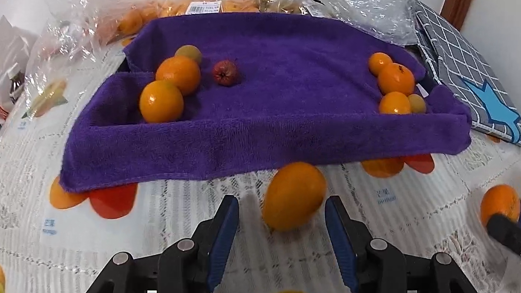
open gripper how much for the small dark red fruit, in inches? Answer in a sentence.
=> The small dark red fruit is approximately 0.9 inches in width.
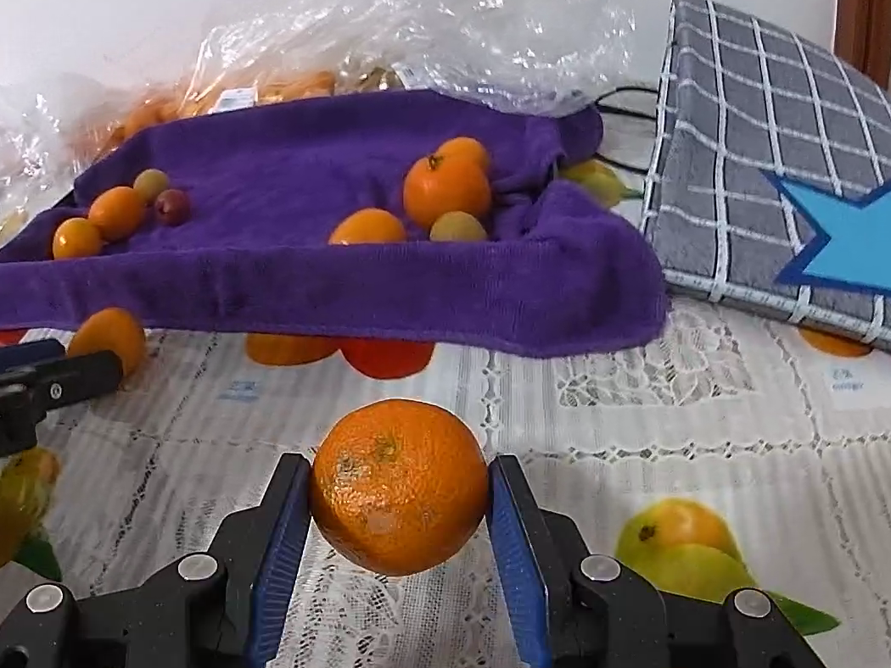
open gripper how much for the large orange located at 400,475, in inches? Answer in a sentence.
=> The large orange located at 400,475 is approximately 1.5 inches in width.
